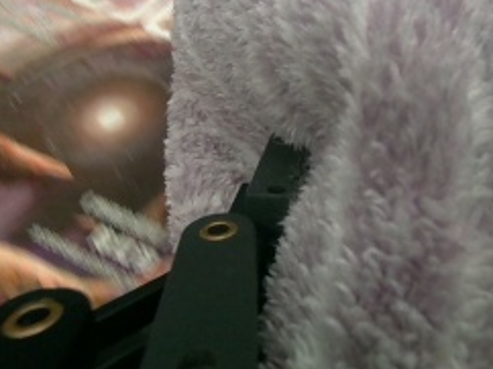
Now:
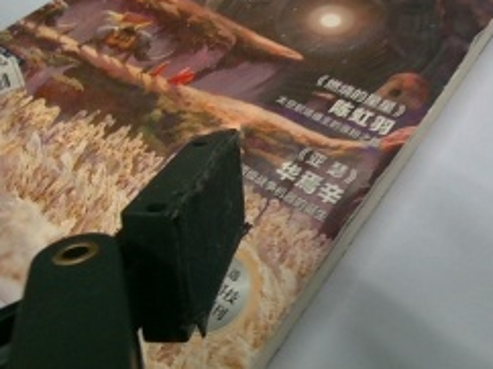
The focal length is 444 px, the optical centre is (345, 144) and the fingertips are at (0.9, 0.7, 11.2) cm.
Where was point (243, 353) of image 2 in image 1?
out of view
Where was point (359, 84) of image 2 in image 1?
[128, 202]
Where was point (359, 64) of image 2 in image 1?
[133, 175]
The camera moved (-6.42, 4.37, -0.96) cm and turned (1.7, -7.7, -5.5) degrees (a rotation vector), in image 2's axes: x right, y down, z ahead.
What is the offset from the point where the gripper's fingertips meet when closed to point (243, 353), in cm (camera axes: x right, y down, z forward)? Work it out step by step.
Match in image 1: out of view, so can't triangulate
Depth by eye ~ 12.0 cm
Right of the camera = (x - centre x) * depth / focal length = (243 - 345) * 12.0 / 444 = -2.8 cm
Down from the camera = (y - centre y) * depth / focal length = (353 - 144) * 12.0 / 444 = 5.6 cm
Offset = (right, down, depth) - fingertips = (-2.8, 5.6, 12.0) - (0.9, 0.7, 11.2) = (-3.7, 4.9, 0.8) cm
If I closed now, would that point be between the fingertips? no
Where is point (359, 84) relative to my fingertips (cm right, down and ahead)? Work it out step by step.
Match in image 1: (128, 202)
Lens distortion: small
Corrected for the turn = (128, 202) rotated by (-1.7, 7.7, 5.5) degrees = (192, 195)
Disparity in x = 192 - 359 = -167 px
Pixels from centre = 192 - 345 = -153 px
Depth = (focal length * move right - pixels from centre * move ahead) / disparity = (444 * (-6.42) - (-153) * (-0.96)) / (-167) = (-2850.48 - 146.88) / (-167) = -2997.36 / (-167) = 17.9 cm
Right of the camera = (x - centre x) * depth / focal length = (359 - 345) * 17.9 / 444 = 0.6 cm
Down from the camera = (y - centre y) * depth / focal length = (84 - 144) * 17.9 / 444 = -2.4 cm
Offset = (right, down, depth) - fingertips = (0.6, -2.4, 17.9) - (0.9, 0.7, 11.2) = (-0.3, -3.1, 6.7) cm
If I closed now, would that point be between the fingertips? no
